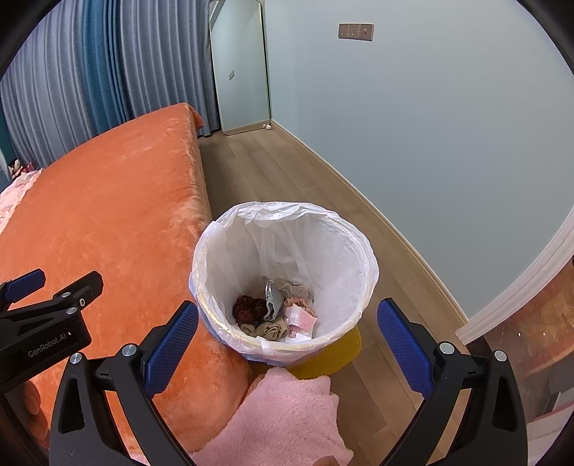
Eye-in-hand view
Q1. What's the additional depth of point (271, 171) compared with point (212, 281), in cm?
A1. 111.4

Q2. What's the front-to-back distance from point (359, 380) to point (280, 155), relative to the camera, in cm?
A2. 94.5

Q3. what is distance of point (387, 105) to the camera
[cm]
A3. 74.4

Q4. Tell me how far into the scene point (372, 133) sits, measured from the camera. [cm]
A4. 89.9

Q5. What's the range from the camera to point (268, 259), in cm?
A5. 44.1

